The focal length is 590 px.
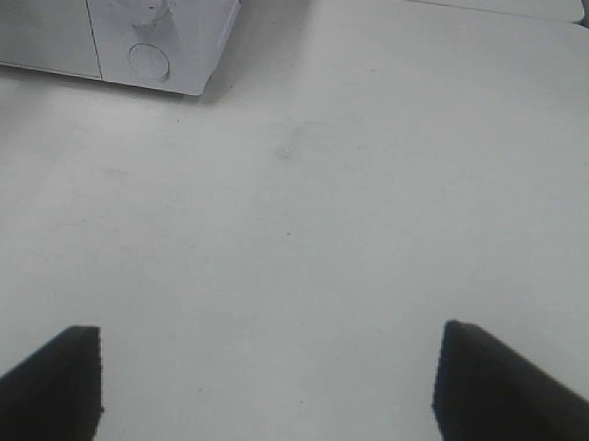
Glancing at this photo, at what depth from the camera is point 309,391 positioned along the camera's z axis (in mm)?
376

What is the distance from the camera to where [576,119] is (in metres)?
0.575

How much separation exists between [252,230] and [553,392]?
36.8cm

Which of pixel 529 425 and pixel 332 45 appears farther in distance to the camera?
pixel 332 45

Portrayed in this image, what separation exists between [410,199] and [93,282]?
257 millimetres

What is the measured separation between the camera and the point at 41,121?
19.91 inches

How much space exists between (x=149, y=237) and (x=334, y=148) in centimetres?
18.3

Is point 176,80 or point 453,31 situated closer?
point 176,80

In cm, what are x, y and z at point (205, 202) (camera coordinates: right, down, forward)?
(-7.1, -1.5, 46.6)

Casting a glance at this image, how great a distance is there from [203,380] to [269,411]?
0.151ft

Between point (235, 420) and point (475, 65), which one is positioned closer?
point (235, 420)

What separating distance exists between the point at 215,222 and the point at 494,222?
22.5 centimetres

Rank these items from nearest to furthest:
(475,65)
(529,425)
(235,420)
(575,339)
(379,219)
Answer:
1. (529,425)
2. (235,420)
3. (575,339)
4. (379,219)
5. (475,65)

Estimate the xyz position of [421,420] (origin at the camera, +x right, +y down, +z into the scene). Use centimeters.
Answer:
(7.9, 12.5, 37.2)

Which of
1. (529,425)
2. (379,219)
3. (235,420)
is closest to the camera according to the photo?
(529,425)

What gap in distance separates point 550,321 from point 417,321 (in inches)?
3.79

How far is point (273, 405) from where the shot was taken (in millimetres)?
368

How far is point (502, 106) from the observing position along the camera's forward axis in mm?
576

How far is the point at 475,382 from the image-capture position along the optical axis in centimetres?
10.4

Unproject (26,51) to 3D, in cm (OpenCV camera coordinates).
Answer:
(-23.7, -15.0, 51.1)

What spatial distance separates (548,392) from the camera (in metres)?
0.091

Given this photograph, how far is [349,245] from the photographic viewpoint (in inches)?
17.79

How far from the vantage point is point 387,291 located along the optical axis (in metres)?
0.430
